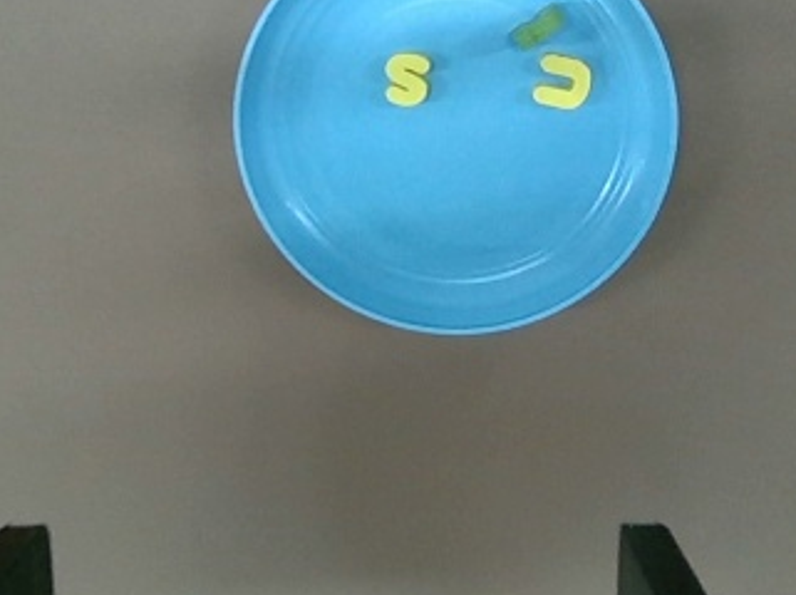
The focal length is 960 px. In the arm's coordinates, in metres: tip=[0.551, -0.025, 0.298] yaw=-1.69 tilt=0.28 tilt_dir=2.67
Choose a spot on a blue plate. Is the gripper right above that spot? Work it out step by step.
Blue plate: pixel (472, 209)
Where the gripper would land: (438, 95)
Offset right in the picture ≈ 0.016 m
Offset up in the picture ≈ -0.055 m
Picture right, in the arm's axes = (cos(yaw), sin(yaw)) = (cos(-1.69), sin(-1.69)) = (-0.119, -0.993)
Picture up, in the arm's axes = (-sin(yaw), cos(yaw)) = (0.993, -0.119)
Move = offset right × picture right + offset up × picture up = 0.016 × (-0.119, -0.993) + (-0.055) × (0.993, -0.119) = (-0.057, -0.009) m
Goal = tip + move = (0.551, -0.025) + (-0.057, -0.009) = (0.494, -0.034) m
Distance to move = √((-0.057)² + (-0.009)²) = 0.058 m
Lined up (within 0.02 m)? 0.058 ≥ 0.02, so no
